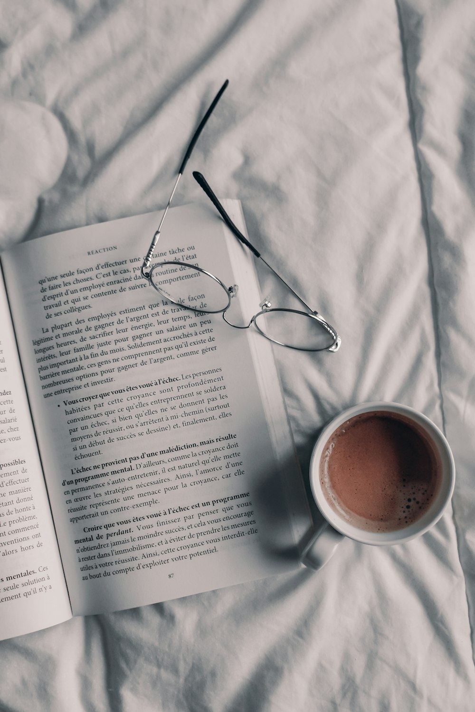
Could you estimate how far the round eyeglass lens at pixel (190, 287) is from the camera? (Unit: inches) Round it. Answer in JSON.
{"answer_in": 20}
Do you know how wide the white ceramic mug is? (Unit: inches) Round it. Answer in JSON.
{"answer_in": 3}
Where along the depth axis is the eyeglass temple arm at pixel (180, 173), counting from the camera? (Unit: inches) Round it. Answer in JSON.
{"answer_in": 21}
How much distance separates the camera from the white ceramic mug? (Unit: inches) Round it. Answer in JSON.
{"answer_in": 19}
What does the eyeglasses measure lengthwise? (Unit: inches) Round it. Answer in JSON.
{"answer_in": 5}
